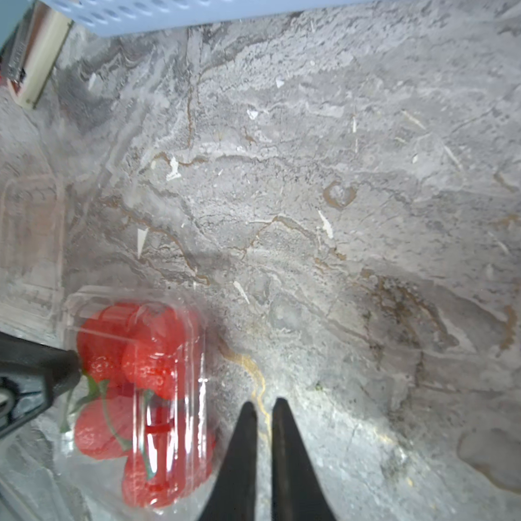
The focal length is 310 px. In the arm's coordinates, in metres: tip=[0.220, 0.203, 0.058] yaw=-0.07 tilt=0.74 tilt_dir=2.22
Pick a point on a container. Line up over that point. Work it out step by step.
Container: at (137, 438)
Where the gripper would land: (325, 373)
Error right in the image ≈ -0.083 m
Error up in the image ≈ -0.034 m
Image right, in the arm's axes = (cos(yaw), sin(yaw)) = (cos(-0.07), sin(-0.07)) = (0.998, -0.070)
Image up, in the arm's axes = (-sin(yaw), cos(yaw)) = (0.070, 0.998)
Move = error right * image right + error up * image up = -0.083 * (0.998, -0.070) + (-0.034) * (0.070, 0.998) = (-0.085, -0.028) m
New position = tip + move = (0.220, 0.203) + (-0.085, -0.028) = (0.135, 0.175) m
Distance to move = sqrt((-0.085)^2 + (-0.028)^2) = 0.089 m
Lined up to begin with (within 0.02 m)? 0.089 >= 0.02, so no
